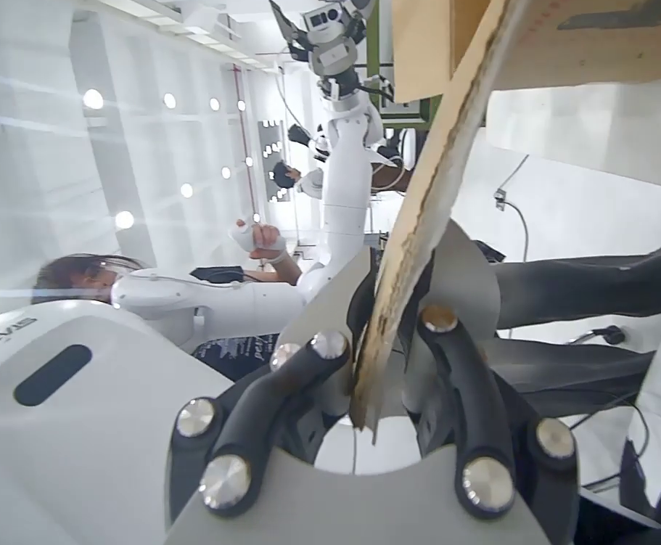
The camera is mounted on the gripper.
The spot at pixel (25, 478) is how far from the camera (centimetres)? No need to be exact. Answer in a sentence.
The camera sees the spot at pixel (25, 478) at a depth of 25 centimeters.

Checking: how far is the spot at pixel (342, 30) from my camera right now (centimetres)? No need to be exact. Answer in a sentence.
The distance from the camera to the spot at pixel (342, 30) comes out to 47 centimeters.

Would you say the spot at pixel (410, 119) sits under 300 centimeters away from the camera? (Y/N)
Y.

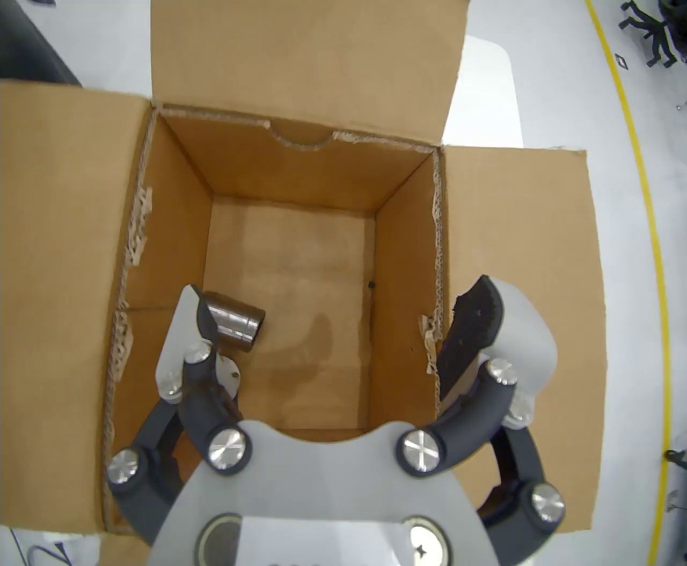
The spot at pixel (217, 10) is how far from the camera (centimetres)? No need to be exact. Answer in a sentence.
The camera sees the spot at pixel (217, 10) at a depth of 16 centimeters.

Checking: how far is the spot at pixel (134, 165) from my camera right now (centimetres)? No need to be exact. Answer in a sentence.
The distance from the camera to the spot at pixel (134, 165) comes out to 17 centimeters.

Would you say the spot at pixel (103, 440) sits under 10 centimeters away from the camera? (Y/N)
N.

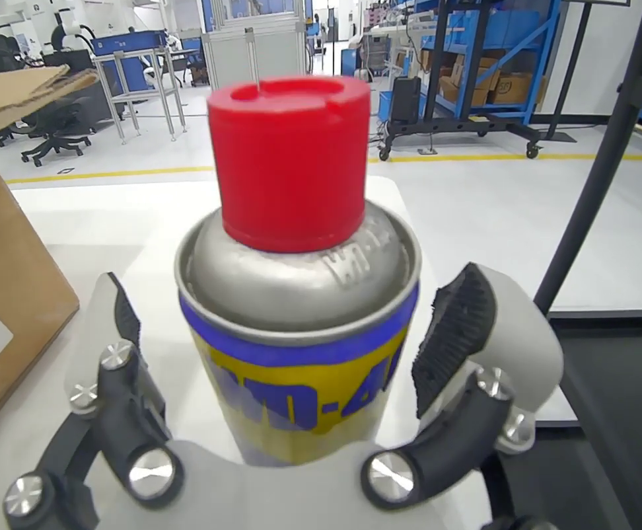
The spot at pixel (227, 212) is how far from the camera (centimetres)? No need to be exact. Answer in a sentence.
The camera sees the spot at pixel (227, 212) at a depth of 7 centimeters.

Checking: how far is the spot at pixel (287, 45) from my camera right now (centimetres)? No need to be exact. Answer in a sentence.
The distance from the camera to the spot at pixel (287, 45) comes out to 286 centimeters.

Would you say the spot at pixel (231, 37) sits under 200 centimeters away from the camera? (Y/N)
N.

